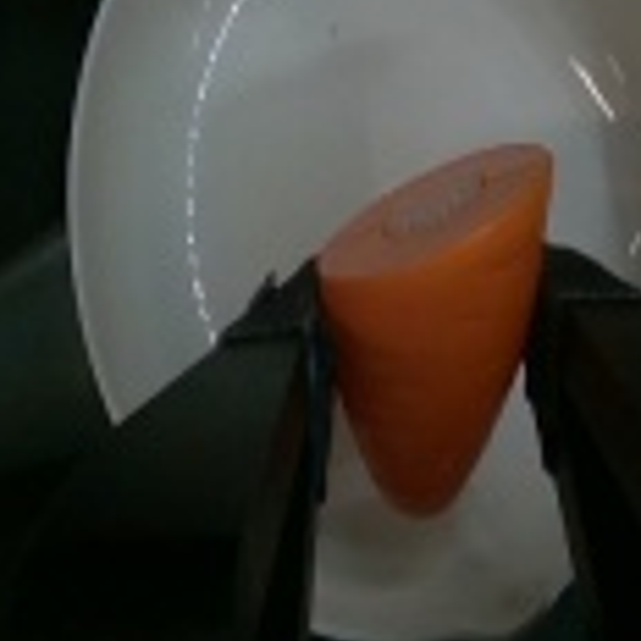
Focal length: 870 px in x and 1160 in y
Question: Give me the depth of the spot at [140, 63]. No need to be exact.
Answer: 15 cm

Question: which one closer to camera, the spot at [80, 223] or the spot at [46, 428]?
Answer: the spot at [80, 223]

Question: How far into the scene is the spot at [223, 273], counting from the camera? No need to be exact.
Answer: 16 cm

